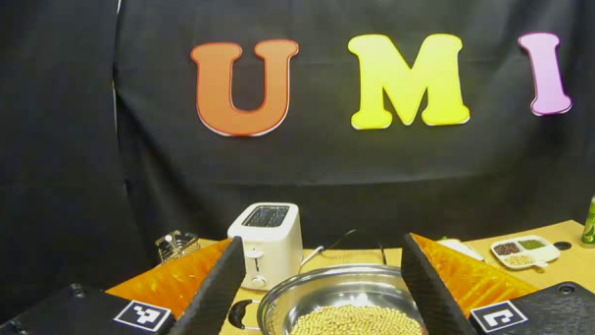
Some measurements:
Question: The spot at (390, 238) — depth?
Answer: 84 centimetres

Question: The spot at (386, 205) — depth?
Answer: 83 centimetres

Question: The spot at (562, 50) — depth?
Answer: 66 centimetres

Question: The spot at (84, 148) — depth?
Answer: 73 centimetres

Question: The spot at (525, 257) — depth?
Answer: 55 centimetres

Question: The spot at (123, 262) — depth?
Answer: 83 centimetres

